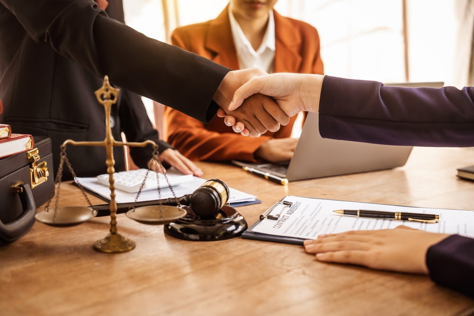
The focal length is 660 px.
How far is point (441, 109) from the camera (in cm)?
90.9
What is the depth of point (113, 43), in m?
0.986
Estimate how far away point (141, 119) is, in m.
1.329
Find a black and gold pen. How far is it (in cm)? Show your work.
Position in the image: (390, 215)
Edges: (334, 211), (439, 219)
Span in pixels = √((439 - 334)² + (219 - 211)²) = 105 px
True span ≈ 13.1 cm
Distance from the camera = focal length × true span / span in pixels = 660 × 13.1 / 105 = 82.3 cm
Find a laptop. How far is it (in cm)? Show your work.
Position in the image: (333, 154)
Edges: (232, 163), (442, 85)
Span in pixels = √((442 - 232)² + (163 - 85)²) = 224 px
True span ≈ 37.9 cm
Distance from the camera = focal length × true span / span in pixels = 660 × 37.9 / 224 = 111.7 cm
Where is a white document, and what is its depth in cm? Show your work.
Position in the image: (154, 193)
Edges: (79, 182), (255, 196)
Span in pixels = √((255 - 79)² + (196 - 182)²) = 177 px
True span ≈ 26.4 cm
Distance from the camera = focal length × true span / span in pixels = 660 × 26.4 / 177 = 98.4 cm
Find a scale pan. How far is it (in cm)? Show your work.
Position in the image: (66, 215)
Edges: (34, 217), (96, 213)
Span in pixels = √((96 - 34)² + (217 - 213)²) = 62 px
True span ≈ 6.8 cm
Distance from the camera = focal length × true span / span in pixels = 660 × 6.8 / 62 = 72.4 cm
